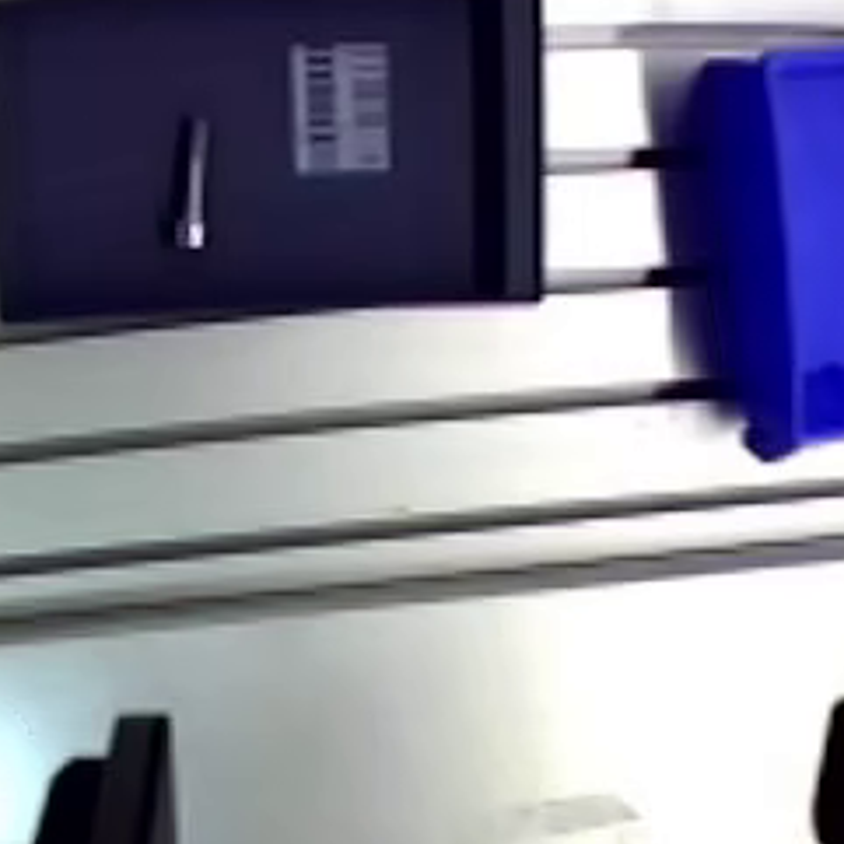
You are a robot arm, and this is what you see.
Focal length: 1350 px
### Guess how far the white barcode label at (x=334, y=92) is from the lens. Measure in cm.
49.0

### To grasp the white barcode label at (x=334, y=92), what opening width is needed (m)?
0.036

